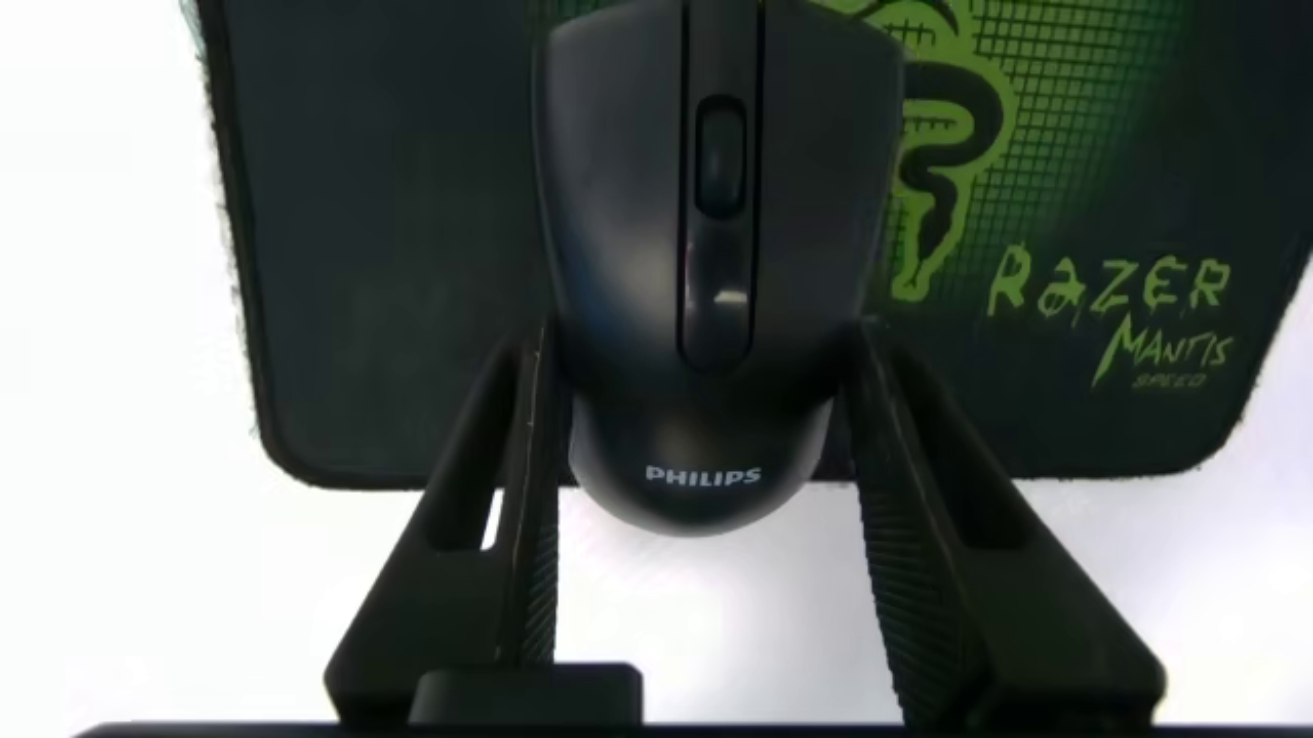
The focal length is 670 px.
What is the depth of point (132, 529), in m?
0.165
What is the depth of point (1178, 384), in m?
0.193
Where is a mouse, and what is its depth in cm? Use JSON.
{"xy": [719, 105], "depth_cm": 9.5}
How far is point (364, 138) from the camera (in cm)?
14.0
